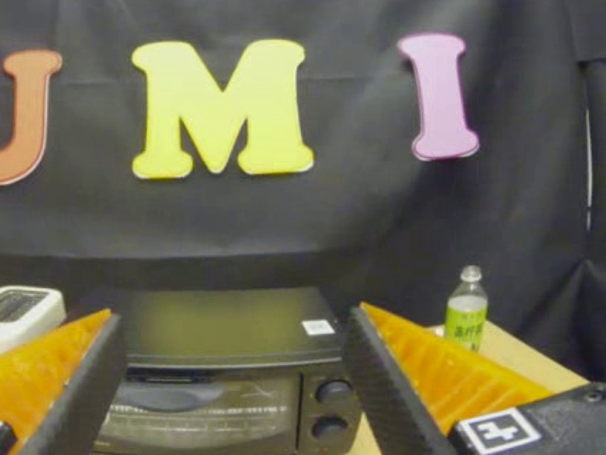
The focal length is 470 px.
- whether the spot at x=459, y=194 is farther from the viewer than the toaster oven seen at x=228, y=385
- Yes.
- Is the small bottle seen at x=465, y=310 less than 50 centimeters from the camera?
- No.
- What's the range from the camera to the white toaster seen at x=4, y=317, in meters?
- The white toaster seen at x=4, y=317 sits about 0.532 meters away.
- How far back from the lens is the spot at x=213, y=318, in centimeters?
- Approximately 52.1 centimeters.
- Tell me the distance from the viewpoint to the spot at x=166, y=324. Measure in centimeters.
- Looks like 49.7 centimeters.
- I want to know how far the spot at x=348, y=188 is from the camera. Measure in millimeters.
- Depth: 909 millimeters.
